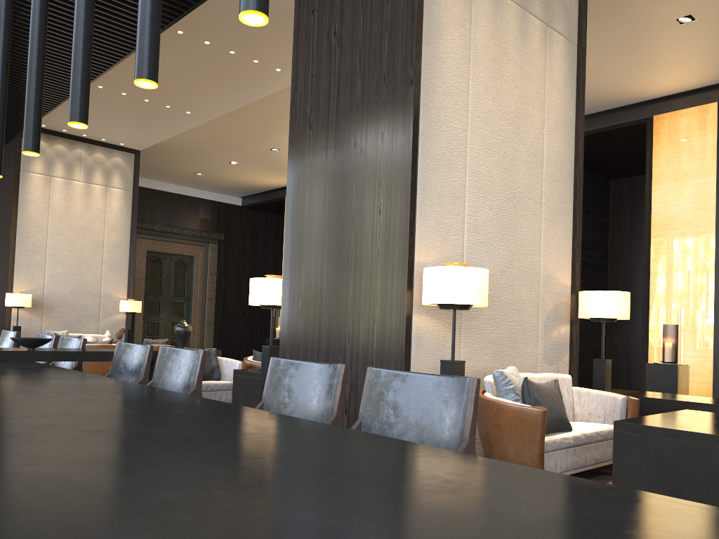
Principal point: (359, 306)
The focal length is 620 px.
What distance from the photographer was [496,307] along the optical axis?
4.38 meters

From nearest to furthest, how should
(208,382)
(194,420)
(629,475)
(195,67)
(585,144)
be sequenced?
(194,420) → (629,475) → (208,382) → (195,67) → (585,144)

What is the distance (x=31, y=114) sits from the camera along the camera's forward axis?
7.82 ft

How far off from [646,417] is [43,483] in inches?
131

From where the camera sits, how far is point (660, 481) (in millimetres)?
3105

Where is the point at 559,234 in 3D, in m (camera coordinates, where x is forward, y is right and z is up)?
(4.98, 1.61, 0.57)

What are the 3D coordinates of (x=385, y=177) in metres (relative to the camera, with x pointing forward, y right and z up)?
(3.89, 0.16, 0.80)

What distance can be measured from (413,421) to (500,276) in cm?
265

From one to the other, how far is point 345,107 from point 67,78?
206 inches

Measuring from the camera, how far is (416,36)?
3.77 metres

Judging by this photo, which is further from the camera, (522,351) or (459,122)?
(522,351)

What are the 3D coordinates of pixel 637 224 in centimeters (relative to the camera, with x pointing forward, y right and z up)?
(1191, 532, 156)

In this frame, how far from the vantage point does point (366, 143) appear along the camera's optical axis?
4.04 metres

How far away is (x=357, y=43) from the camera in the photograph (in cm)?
416

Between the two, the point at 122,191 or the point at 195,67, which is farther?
the point at 122,191

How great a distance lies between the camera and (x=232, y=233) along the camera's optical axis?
16640 millimetres

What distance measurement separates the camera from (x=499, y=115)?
4406mm

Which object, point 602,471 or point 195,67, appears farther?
point 195,67

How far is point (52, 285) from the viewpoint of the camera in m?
10.7

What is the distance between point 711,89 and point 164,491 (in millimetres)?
9530

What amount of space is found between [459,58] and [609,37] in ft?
13.0

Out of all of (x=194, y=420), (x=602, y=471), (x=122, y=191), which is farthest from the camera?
(x=122, y=191)

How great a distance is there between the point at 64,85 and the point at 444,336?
668 centimetres
